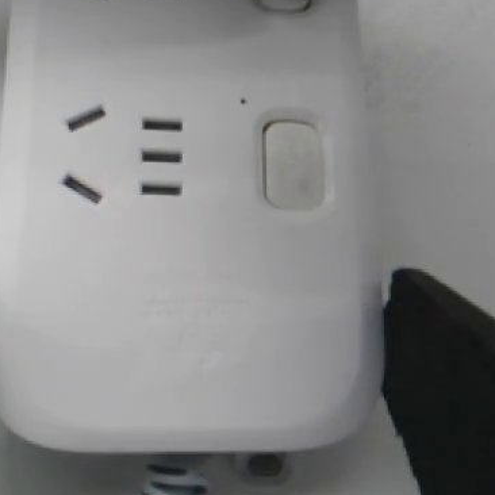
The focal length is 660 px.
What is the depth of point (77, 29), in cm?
12.6
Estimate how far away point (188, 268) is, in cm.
11.3
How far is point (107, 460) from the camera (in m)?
0.131
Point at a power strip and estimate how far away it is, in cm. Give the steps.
Location: (184, 304)
Edge pixels: (0, 162), (368, 162)
Apparent size = 368 - 0 = 368 px
Physical size ≈ 6.8 cm
Distance = focal length * physical size / apparent size = 660 * 6.8 / 368 = 12.2 cm
